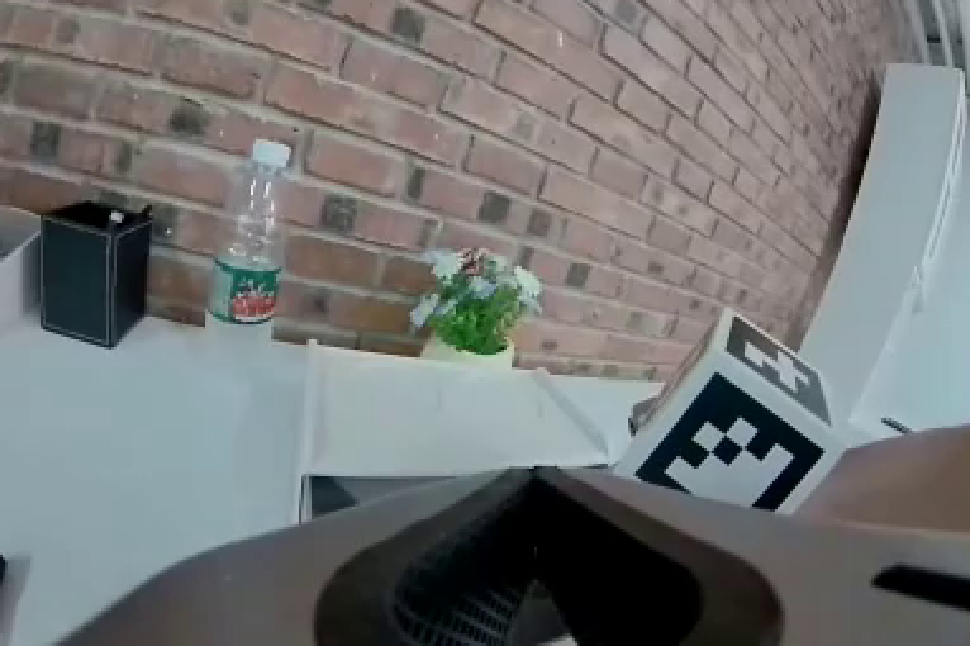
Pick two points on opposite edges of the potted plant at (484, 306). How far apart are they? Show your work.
Actual size ≈ 10.5 cm
Edges: (435, 282), (518, 324)
Size in pixels = √((518 - 435)² + (324 - 282)²) = 93 px
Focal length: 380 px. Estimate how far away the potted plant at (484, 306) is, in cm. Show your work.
Depth = focal length · actual size / size in pixels = 380 · 10.5 / 93 = 42.9 cm
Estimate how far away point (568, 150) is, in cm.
54.1
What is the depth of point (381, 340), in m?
0.496
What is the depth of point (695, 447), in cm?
12.8
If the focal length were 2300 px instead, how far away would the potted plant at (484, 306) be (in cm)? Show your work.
Depth = focal length · actual size / size in pixels = 2300 · 10.5 / 93 = 259.7 cm
